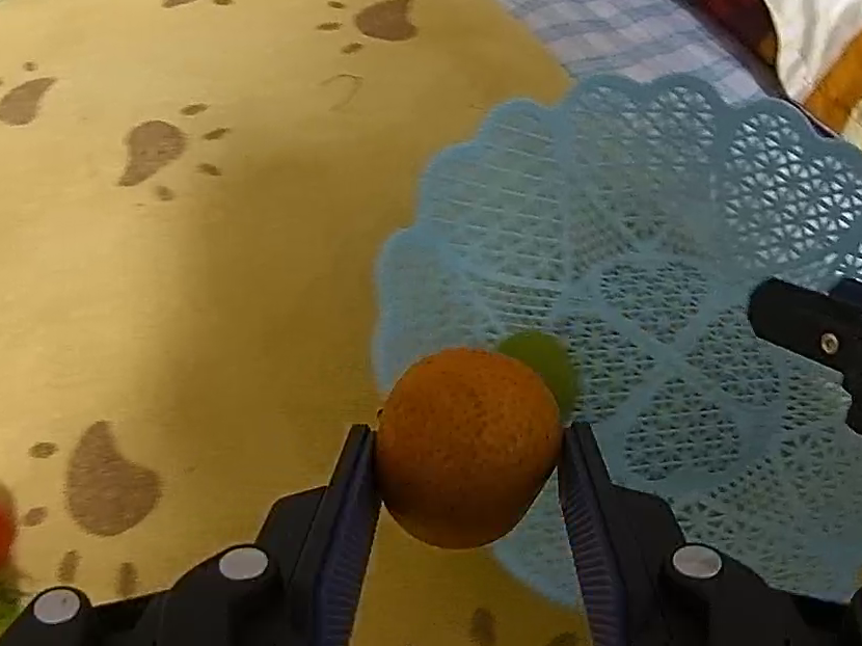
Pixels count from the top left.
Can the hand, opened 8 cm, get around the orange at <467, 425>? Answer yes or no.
yes
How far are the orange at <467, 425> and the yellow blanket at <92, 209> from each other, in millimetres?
Around 239 mm, point to point.
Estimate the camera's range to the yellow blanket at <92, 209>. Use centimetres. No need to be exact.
26 cm from the camera.
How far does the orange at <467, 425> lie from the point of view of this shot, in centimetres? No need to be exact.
That's 11 cm.
